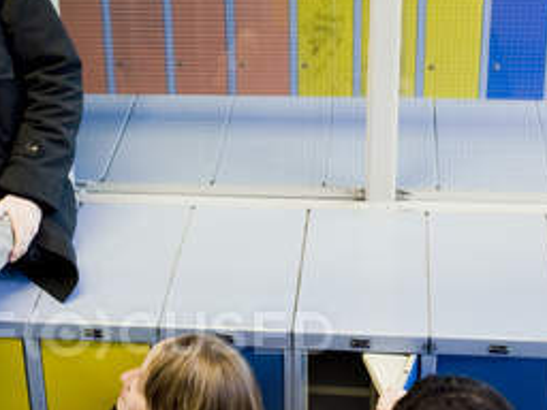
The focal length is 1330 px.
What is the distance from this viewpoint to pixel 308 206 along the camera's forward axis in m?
3.38

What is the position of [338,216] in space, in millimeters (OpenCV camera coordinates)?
(160, 29, 3333)

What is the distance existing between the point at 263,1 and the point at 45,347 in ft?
3.18

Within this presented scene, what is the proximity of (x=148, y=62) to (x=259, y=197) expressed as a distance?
447 millimetres

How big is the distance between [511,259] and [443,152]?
14.7 inches

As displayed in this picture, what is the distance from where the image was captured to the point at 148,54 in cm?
329

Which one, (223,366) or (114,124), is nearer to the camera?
(223,366)

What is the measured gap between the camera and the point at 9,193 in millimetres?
3014

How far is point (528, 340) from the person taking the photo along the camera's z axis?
2.86 m

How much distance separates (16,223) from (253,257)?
0.58 meters

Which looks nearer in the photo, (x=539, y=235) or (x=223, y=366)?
(x=223, y=366)

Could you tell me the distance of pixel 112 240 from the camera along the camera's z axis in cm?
325

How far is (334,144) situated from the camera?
11.2ft

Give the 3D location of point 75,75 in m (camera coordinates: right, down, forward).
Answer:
(-0.46, -0.30, 3.06)

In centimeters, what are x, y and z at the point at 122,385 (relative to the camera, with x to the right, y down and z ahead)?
(-33, 39, 289)

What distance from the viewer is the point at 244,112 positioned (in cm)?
340

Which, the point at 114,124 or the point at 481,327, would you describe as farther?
the point at 114,124

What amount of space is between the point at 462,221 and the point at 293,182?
1.42 feet

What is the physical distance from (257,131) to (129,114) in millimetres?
335

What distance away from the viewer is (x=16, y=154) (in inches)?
119

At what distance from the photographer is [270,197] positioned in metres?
3.41
